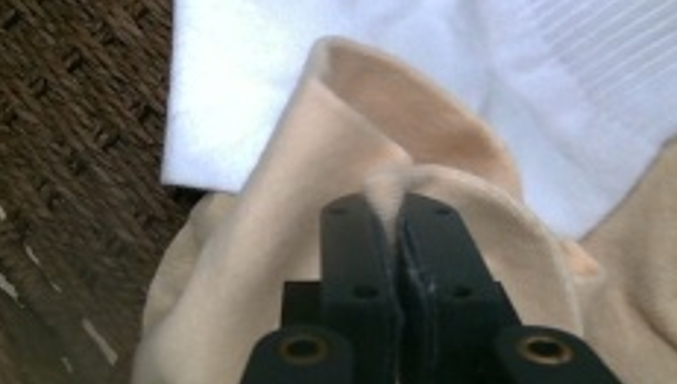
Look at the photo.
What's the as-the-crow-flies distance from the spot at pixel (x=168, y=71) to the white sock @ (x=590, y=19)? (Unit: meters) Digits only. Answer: 0.113
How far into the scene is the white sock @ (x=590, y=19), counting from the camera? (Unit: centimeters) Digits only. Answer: 15.3
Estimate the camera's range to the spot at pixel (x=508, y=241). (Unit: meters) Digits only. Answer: 0.117
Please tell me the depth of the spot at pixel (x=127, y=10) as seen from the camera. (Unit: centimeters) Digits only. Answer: 18.7
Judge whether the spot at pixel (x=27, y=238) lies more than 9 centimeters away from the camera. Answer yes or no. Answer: Yes.
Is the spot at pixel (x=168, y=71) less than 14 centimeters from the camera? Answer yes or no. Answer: No.
